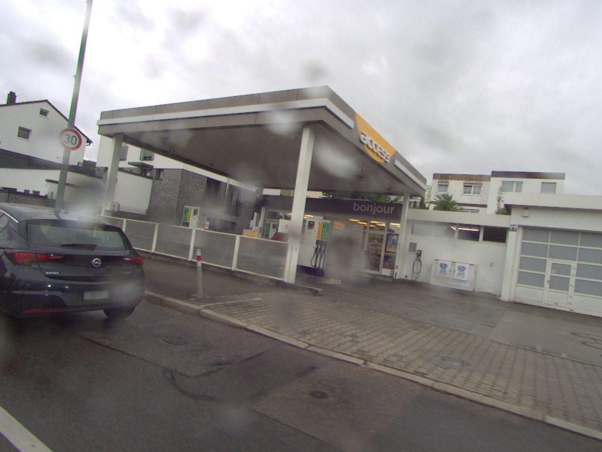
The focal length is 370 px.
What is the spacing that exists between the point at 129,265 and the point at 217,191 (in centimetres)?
2395

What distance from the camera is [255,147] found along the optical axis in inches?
567

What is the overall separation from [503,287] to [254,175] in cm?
1308

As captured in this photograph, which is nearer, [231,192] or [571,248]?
[571,248]

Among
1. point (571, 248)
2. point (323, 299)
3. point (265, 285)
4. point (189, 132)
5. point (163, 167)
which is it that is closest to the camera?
point (323, 299)

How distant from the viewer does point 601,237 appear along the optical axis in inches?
564

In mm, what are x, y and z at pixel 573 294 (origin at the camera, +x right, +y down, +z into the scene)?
(10953, 2658, 14590)

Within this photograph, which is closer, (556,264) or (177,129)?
(177,129)

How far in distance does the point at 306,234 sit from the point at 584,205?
10811 mm

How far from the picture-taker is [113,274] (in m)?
4.50

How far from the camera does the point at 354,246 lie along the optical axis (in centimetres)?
1983

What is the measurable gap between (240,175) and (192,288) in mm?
13440

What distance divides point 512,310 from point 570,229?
462cm

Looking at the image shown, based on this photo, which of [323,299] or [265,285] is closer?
[323,299]

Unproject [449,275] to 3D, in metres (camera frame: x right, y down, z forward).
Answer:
(6.66, 2.16, 16.48)

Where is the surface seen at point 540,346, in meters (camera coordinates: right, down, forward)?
(4.80, 2.33, 7.27)

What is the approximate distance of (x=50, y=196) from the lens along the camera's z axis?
21313 mm

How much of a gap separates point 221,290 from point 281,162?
8868 millimetres

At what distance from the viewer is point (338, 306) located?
8.50 meters

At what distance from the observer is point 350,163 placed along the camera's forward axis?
14462 millimetres

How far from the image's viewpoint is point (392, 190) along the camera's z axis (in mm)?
18253

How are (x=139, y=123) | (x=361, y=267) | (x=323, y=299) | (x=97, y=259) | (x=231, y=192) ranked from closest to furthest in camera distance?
(x=97, y=259) → (x=323, y=299) → (x=139, y=123) → (x=361, y=267) → (x=231, y=192)

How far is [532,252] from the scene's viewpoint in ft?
50.9
